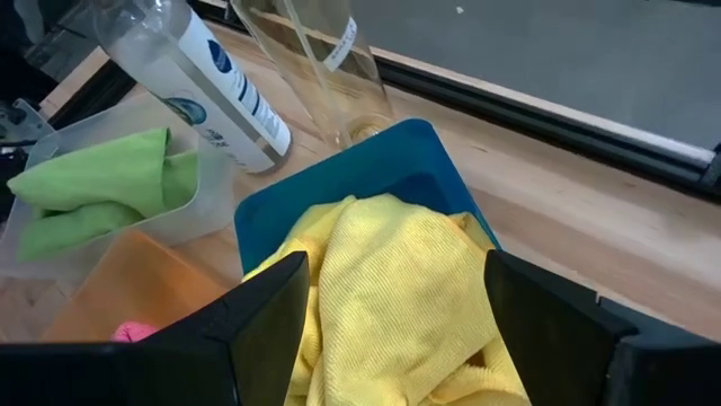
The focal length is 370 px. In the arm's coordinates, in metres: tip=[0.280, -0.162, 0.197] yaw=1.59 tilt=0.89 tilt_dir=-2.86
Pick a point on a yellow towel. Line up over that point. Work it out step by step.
Yellow towel: at (403, 347)
Spot straight below the gripper: (452, 335)
Offset right in the image ~ -0.032 m
Offset up in the image ~ -0.006 m
Image right, in the arm's axes = (cos(yaw), sin(yaw)) = (cos(1.59), sin(1.59)) = (-0.019, 1.000)
Image up, in the arm's axes = (-sin(yaw), cos(yaw)) = (-1.000, -0.019)
Move = offset right * image right + offset up * image up = -0.032 * (-0.019, 1.000) + (-0.006) * (-1.000, -0.019) = (0.007, -0.032) m
Goal = tip + move = (0.280, -0.162) + (0.007, -0.032) = (0.287, -0.194) m
Length of the move = sqrt(0.007**2 + (-0.032)**2) = 0.033 m
Lined up before moving (within 0.02 m)? 0.033 >= 0.02, so no
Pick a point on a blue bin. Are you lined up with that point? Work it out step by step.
Blue bin: at (399, 164)
Spot straight below the gripper: (452, 335)
Offset right in the image ~ -0.037 m
Offset up in the image ~ 0.160 m
Image right, in the arm's axes = (cos(yaw), sin(yaw)) = (cos(1.59), sin(1.59)) = (-0.019, 1.000)
Image up, in the arm's axes = (-sin(yaw), cos(yaw)) = (-1.000, -0.019)
Move = offset right * image right + offset up * image up = -0.037 * (-0.019, 1.000) + 0.160 * (-1.000, -0.019) = (-0.159, -0.040) m
Goal = tip + move = (0.280, -0.162) + (-0.159, -0.040) = (0.121, -0.202) m
Length of the move = sqrt((-0.159)**2 + (-0.040)**2) = 0.164 m
Lined up (within 0.02 m)? 0.164 >= 0.02, so no
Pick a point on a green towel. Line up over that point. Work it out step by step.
Green towel: at (106, 186)
Spot straight below the gripper: (452, 335)
Offset right in the image ~ -0.321 m
Offset up in the image ~ 0.151 m
Image right, in the arm's axes = (cos(yaw), sin(yaw)) = (cos(1.59), sin(1.59)) = (-0.019, 1.000)
Image up, in the arm's axes = (-sin(yaw), cos(yaw)) = (-1.000, -0.019)
Move = offset right * image right + offset up * image up = -0.321 * (-0.019, 1.000) + 0.151 * (-1.000, -0.019) = (-0.145, -0.324) m
Goal = tip + move = (0.280, -0.162) + (-0.145, -0.324) = (0.135, -0.486) m
Length of the move = sqrt((-0.145)**2 + (-0.324)**2) = 0.355 m
Lined up before moving (within 0.02 m)? 0.355 >= 0.02, so no
